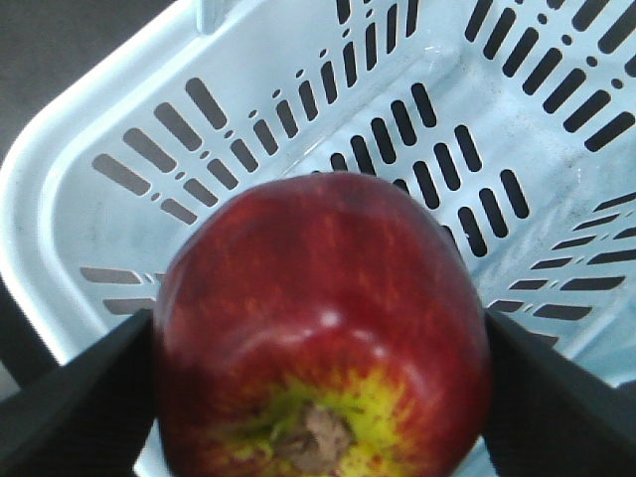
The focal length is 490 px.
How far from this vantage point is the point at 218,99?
0.223 meters

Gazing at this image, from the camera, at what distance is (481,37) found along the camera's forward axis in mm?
300

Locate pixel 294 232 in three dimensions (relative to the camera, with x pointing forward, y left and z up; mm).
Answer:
(97, 5, -2)

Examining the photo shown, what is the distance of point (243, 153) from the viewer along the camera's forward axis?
0.900ft

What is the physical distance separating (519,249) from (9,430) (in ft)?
0.993

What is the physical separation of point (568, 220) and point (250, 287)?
287mm

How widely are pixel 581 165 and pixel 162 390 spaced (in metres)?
0.298

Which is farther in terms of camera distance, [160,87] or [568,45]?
[568,45]

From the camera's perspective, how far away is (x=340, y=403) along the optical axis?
87 mm

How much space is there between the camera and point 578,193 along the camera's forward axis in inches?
12.60

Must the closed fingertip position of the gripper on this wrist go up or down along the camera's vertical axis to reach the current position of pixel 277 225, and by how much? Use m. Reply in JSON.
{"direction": "up", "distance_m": 0.030}

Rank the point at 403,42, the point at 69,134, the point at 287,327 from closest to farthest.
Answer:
the point at 287,327 → the point at 69,134 → the point at 403,42

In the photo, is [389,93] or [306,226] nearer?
[306,226]

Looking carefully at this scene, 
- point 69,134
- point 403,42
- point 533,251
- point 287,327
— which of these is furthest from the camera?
point 533,251

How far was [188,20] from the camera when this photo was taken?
7.04 inches

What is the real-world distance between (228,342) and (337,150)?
0.246 metres

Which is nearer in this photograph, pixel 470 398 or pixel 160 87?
pixel 470 398

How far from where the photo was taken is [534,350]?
0.096 metres

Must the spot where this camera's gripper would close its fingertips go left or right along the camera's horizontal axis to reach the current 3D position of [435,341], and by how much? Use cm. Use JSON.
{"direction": "right", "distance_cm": 2.0}

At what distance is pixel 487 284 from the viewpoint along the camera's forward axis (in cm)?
31.5

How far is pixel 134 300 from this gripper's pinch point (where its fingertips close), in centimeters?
12.6

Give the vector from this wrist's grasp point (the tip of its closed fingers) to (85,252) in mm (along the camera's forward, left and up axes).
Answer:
(76, 94, 18)

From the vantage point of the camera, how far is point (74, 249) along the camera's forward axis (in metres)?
0.190

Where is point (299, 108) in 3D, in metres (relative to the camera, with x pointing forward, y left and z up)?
(0.279, 0.012, 0.065)

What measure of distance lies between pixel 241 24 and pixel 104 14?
24.9 cm

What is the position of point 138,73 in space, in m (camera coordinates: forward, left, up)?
(0.183, 0.068, 0.056)
